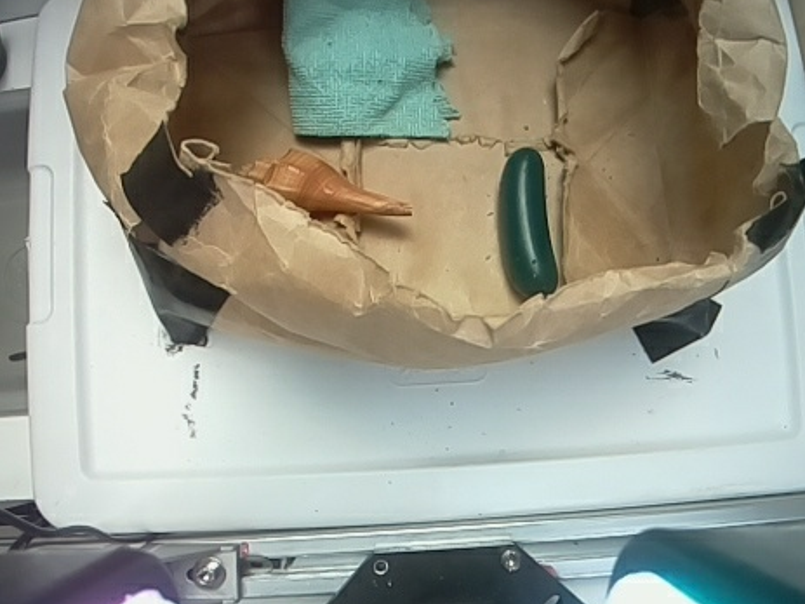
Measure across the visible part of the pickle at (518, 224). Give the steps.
Real size ≈ 2.3 cm
Edge pixels: (498, 227), (547, 220)
Size in pixels = √((547 - 498)² + (227 - 220)²) = 49 px
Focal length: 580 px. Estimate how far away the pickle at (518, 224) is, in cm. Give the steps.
Distance from the camera = focal length · real size / size in pixels = 580 · 2.3 / 49 = 27.2 cm
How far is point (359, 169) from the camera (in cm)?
28.3
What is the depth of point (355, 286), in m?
0.16
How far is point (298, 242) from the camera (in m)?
0.16
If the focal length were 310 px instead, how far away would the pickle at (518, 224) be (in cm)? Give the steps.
Distance from the camera = focal length · real size / size in pixels = 310 · 2.3 / 49 = 14.6 cm
